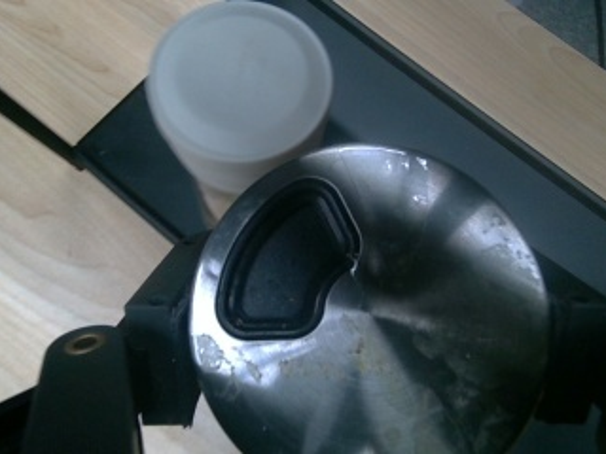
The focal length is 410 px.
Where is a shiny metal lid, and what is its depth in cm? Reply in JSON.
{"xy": [370, 322], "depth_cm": 6.9}
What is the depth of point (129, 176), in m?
0.279
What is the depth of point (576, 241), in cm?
29.1
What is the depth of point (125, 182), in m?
0.278
